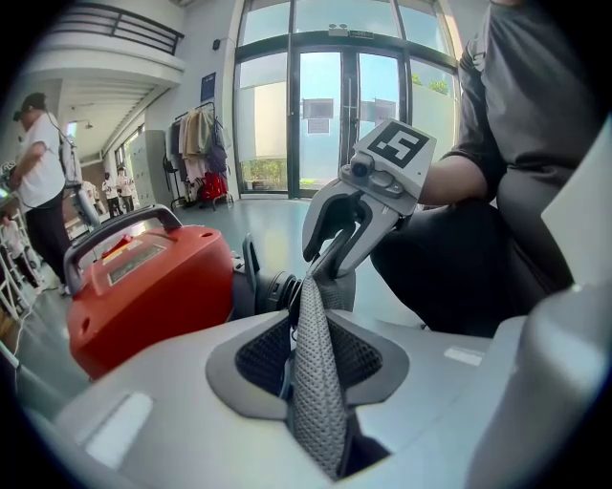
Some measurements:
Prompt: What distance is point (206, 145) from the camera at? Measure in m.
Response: approximately 1.300 m

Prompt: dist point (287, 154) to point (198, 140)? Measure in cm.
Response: approximately 110.9 cm

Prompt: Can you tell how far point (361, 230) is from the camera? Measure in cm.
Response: approximately 13.7 cm

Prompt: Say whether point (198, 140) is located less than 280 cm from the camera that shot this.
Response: yep

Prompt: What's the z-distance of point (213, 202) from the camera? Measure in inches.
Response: approximately 63.3 in

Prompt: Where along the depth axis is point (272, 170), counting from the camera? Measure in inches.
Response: approximately 77.2 in

